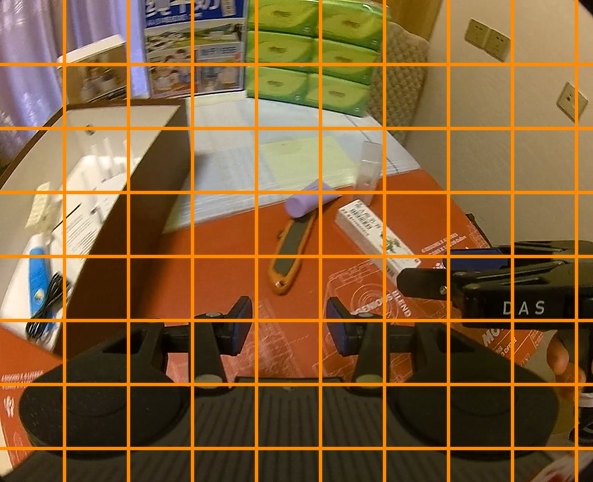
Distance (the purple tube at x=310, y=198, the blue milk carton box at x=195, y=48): 42.4 cm.
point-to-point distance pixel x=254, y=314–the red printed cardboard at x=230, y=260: 7.5 cm.
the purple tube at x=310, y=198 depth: 34.5 cm.
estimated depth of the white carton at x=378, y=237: 34.0 cm.
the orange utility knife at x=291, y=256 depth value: 31.8 cm.
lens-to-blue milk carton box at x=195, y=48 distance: 45.6 cm.
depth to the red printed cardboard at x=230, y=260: 32.7 cm.
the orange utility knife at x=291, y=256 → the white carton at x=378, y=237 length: 11.5 cm.
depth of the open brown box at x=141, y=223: 26.8 cm.
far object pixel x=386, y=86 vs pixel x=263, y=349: Pixel x=386, y=86.
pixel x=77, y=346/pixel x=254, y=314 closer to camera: Pixel x=77, y=346.
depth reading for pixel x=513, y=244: 16.0 cm.
